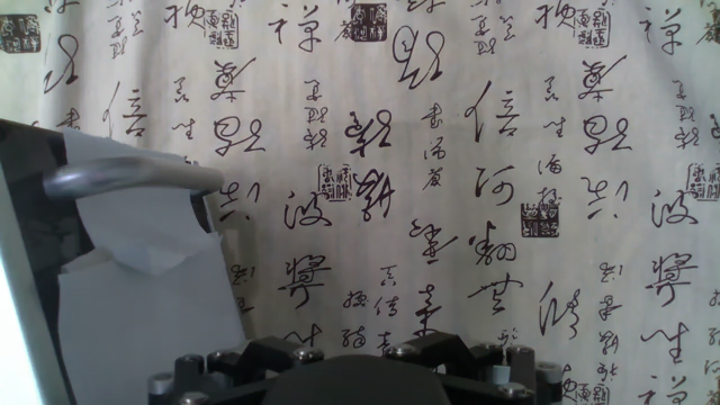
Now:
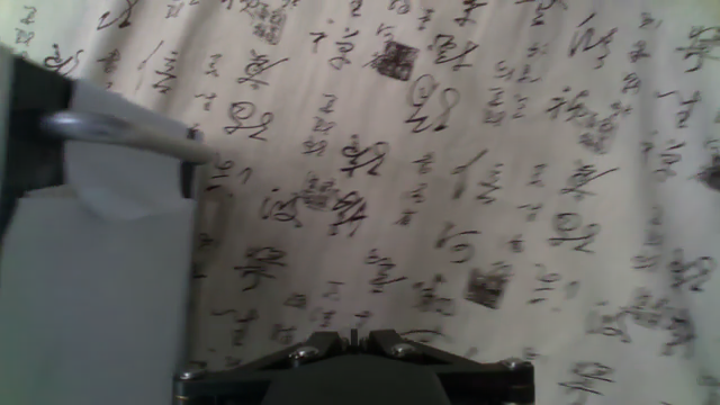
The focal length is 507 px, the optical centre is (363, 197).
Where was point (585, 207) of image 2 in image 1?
[607, 105]
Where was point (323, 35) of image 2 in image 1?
[283, 22]
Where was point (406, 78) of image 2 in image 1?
[383, 37]
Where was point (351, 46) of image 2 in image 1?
[316, 23]
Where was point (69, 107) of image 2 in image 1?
[67, 162]
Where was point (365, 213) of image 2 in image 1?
[391, 187]
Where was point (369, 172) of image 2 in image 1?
[380, 145]
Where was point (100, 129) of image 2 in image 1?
[112, 173]
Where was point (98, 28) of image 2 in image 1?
[45, 92]
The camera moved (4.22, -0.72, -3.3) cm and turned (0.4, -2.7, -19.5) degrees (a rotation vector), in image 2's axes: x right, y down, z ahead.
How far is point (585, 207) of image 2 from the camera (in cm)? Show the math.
In image 1: (607, 105)
Lens distortion: small
Without the rotation = (607, 105) rotated by (-0.4, 2.7, 19.5) degrees = (653, 199)
Disparity in x = 653 − 585 = 68 px
Pixels from centre = 653 − 363 = 290 px
Depth = (focal length × move right − pixels from centre × move ahead) / disparity = (507 × 4.22 − 290 × (-3.3)) / 68 = (2139.54 − (-957)) / 68 = 3096.54 / 68 = 45.5 cm
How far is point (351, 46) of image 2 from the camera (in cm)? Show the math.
In image 1: (316, 23)
Lens distortion: small
Without the rotation = (316, 23) rotated by (-0.4, 2.7, 19.5) degrees = (400, 25)
Disparity in x = 400 − 351 = 49 px
Pixels from centre = 400 − 363 = 37 px
Depth = (focal length × move right − pixels from centre × move ahead) / disparity = (507 × 4.22 − 37 × (-3.3)) / 49 = (2139.54 − (-122.1)) / 49 = 2261.64 / 49 = 46.2 cm
